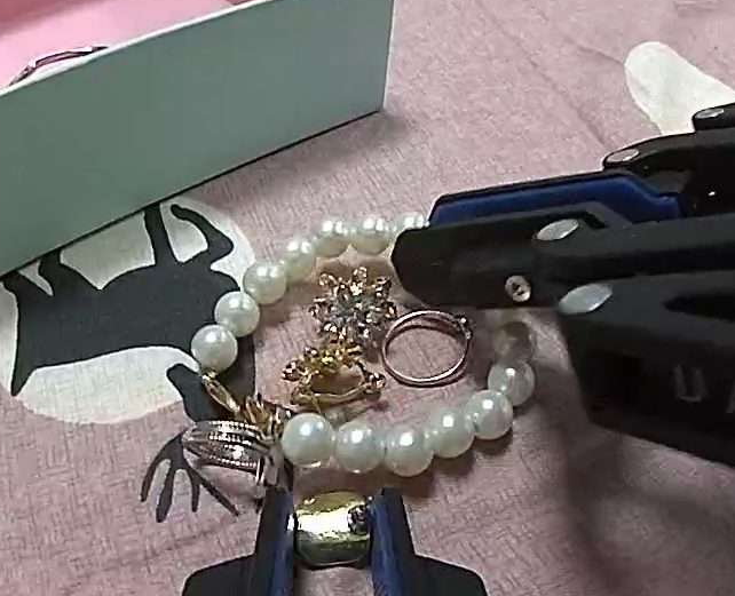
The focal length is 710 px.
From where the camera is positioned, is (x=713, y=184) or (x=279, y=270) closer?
(x=713, y=184)

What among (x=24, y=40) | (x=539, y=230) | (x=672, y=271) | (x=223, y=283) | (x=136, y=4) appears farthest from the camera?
(x=136, y=4)

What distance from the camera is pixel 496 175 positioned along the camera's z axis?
0.638 ft

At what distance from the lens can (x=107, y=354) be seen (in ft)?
0.486

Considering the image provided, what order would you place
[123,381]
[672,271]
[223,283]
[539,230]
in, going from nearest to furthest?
1. [672,271]
2. [539,230]
3. [123,381]
4. [223,283]

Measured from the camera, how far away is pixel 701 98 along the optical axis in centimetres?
22.9

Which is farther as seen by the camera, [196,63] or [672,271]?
[196,63]

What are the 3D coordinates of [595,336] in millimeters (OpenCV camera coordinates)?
(29, 5, 86)

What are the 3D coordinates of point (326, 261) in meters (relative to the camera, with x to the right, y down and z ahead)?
(-0.009, -0.009, 0.163)

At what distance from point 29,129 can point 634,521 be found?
0.494 feet

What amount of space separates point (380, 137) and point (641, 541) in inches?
5.27

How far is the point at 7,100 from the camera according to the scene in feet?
0.431

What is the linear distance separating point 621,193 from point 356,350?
0.063 meters

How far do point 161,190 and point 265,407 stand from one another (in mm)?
71

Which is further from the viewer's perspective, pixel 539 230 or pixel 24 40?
pixel 24 40

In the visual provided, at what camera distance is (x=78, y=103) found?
0.144m

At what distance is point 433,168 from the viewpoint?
0.641ft

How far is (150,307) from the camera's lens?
158mm

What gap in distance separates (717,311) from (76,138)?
136 mm

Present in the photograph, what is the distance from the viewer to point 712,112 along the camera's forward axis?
142mm

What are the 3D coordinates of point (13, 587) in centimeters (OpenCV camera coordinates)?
(-6.4, 5.2, 10.8)

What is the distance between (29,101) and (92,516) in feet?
0.288

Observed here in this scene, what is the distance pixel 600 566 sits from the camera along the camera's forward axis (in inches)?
4.64
